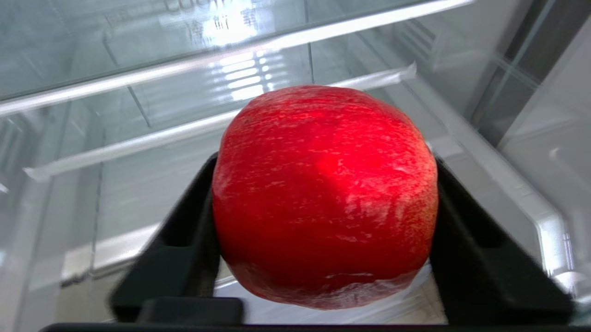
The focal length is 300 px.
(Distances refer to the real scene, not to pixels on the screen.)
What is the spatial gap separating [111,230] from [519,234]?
0.426 metres

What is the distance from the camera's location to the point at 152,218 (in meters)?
0.344

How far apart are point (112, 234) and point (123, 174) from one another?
7.0cm

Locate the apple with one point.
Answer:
(323,193)

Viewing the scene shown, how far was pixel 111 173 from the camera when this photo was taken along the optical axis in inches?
13.92

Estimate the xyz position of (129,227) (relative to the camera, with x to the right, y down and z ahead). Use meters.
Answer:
(-0.187, 0.068, 0.339)

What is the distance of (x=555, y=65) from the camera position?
0.230 metres

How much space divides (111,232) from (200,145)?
138 millimetres

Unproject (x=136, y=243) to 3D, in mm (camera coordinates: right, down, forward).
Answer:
(-177, 85, 335)

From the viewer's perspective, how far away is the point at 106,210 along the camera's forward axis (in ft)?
1.118

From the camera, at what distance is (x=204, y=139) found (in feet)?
1.250

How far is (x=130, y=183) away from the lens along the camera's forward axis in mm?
354

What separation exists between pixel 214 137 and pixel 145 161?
0.285 feet

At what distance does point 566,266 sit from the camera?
0.839 ft

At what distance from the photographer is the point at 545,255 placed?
0.264 metres
